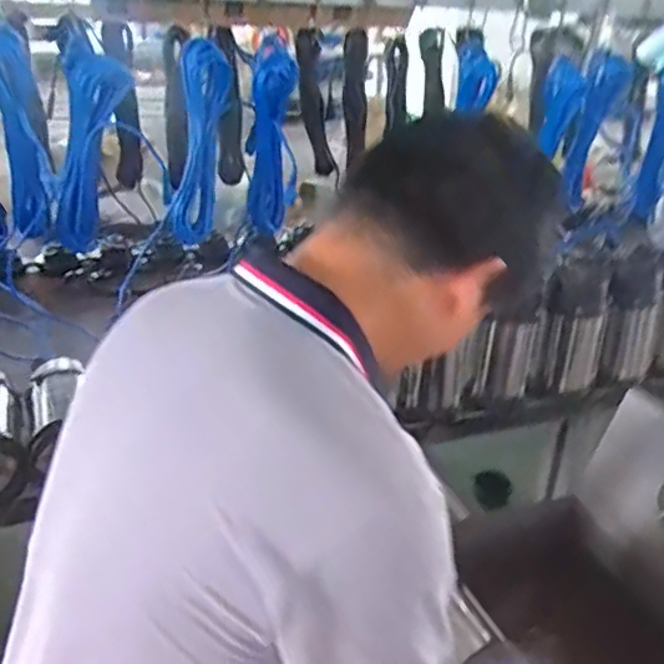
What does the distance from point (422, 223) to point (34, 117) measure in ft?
4.556

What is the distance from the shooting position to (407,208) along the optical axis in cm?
59.9

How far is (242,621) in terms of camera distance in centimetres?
50.8

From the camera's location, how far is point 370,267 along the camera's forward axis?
61.3cm

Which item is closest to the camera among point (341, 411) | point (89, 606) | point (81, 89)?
point (341, 411)

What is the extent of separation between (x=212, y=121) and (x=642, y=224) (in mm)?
1134

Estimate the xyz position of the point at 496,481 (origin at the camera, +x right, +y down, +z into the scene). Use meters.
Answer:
(0.527, 0.479, 2.319)

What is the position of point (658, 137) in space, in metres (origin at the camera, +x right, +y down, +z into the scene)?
(0.771, -0.459, 1.727)

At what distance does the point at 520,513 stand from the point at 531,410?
21.0cm

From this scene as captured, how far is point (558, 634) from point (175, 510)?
95.3 centimetres

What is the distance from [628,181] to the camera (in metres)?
1.864

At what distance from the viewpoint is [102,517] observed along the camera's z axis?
1.821 ft

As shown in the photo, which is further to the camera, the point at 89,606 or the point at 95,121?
the point at 95,121

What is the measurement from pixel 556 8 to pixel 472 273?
3.678ft

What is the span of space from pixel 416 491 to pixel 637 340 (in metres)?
1.145

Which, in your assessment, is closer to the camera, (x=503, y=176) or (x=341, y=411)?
(x=341, y=411)

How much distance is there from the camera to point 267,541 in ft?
1.596

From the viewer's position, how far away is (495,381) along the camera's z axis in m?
1.414

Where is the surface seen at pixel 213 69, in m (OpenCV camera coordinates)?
(-0.209, -0.465, 1.290)

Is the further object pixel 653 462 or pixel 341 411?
pixel 653 462

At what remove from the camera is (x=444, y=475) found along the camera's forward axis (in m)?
2.617

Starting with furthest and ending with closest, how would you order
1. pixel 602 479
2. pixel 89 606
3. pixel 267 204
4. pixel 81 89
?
pixel 267 204, pixel 602 479, pixel 81 89, pixel 89 606

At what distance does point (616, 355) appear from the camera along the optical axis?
149.5cm
